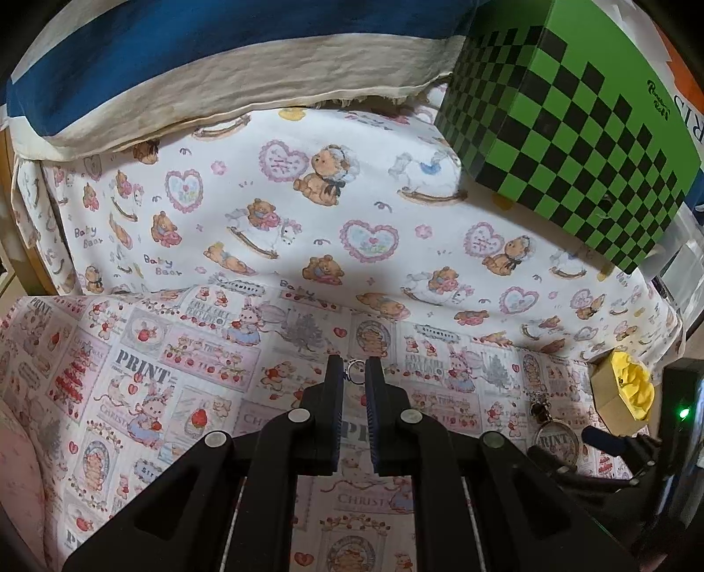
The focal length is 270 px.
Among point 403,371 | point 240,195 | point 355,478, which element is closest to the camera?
point 355,478

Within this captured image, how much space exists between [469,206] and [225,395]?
19.0 cm

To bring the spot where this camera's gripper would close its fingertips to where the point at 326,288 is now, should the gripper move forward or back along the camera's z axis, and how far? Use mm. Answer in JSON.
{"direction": "forward", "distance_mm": 75}

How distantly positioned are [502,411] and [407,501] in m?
0.115

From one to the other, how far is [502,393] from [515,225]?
0.477 ft

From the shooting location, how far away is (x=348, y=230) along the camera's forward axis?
165 millimetres

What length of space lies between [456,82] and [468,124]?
0.230ft

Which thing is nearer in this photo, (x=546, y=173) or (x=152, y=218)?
(x=546, y=173)

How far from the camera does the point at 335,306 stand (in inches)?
8.76

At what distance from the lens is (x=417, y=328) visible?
8.82 inches

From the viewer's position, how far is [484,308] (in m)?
0.201

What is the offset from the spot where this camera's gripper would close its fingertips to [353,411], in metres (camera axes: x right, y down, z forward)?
(0.002, 0.041, 0.032)

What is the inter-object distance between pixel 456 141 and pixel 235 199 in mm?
145

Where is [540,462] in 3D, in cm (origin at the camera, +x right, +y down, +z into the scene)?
(14.4, 12.8, 13.6)

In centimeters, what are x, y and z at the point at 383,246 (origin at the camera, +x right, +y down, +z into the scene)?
(2.1, -3.0, 17.0)

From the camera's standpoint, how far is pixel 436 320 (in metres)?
0.229

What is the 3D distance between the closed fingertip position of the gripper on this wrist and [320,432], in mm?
59

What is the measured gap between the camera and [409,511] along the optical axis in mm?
122

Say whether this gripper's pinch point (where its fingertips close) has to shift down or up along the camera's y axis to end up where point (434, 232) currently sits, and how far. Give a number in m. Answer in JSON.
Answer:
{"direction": "up", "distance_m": 0.072}

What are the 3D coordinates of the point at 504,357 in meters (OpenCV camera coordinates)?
(0.149, 0.061, 0.227)

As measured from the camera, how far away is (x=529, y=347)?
0.238 metres

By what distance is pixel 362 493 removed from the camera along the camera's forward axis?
0.415ft

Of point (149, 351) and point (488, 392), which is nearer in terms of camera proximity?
point (149, 351)

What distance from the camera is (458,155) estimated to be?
0.136m

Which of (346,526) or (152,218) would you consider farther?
(152,218)

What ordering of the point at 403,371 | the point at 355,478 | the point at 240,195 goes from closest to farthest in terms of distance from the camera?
the point at 355,478, the point at 240,195, the point at 403,371

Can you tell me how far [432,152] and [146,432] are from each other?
0.242 metres
